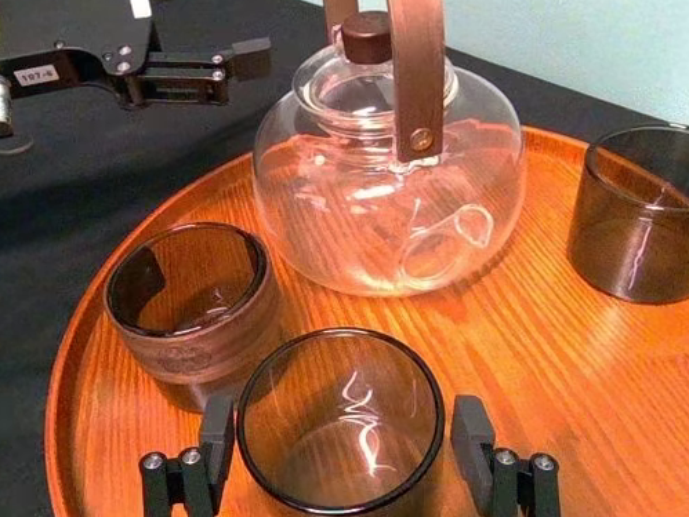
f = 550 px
Operator: Does the point at (367, 479) or the point at (149, 207) sit farther from the camera?
Robot: The point at (149, 207)
Operator: Looking at this photo, is the point at (409, 316) or the point at (69, 262) farther from where the picture was taken?
Robot: The point at (69, 262)
Operator: Which is at less depth: the point at (225, 503) or the point at (37, 124)?
Robot: The point at (225, 503)
Operator: Tell me the distance from the camera to the point at (409, 224). Roughly is fine. Say it as you would aloud.
Robot: Twenty-four centimetres
